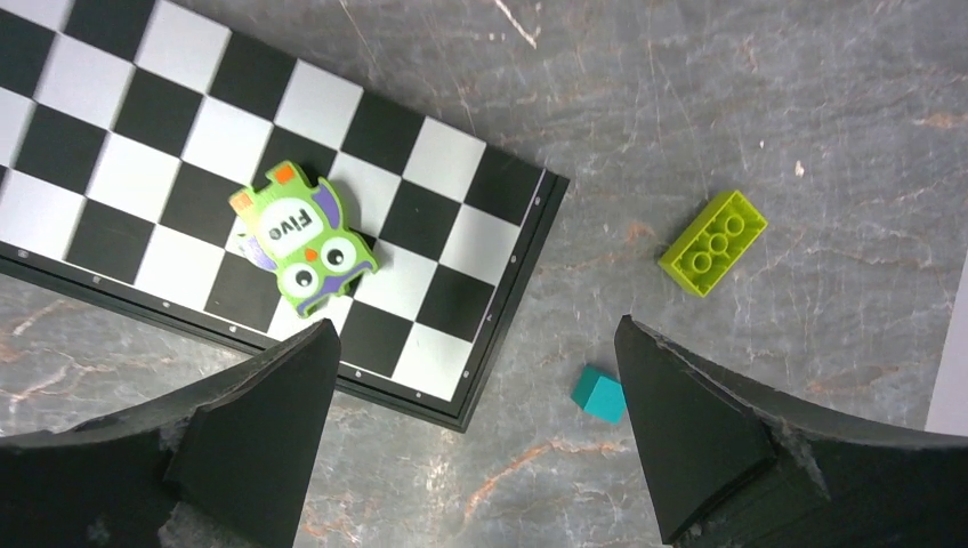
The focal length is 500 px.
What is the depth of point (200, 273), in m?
0.257
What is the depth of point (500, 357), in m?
0.322
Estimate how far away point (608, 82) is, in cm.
31.4
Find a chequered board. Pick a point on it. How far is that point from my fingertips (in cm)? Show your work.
Where the fingertips would meet: pixel (476, 331), depth ≈ 15.0 cm
Chequered board: pixel (155, 107), depth ≈ 24.7 cm
Ahead = object depth - fingertip depth = 24.7 - 15.0 = 9.7 cm
Right of the fingertips ≈ -16.3 cm
Down from the fingertips ≈ -10.1 cm
Straight-line distance = sqrt(ahead^2 + right^2 + down^2) = sqrt(9.7^2 + (-16.3)^2 + (-10.1)^2) = 21.5 cm
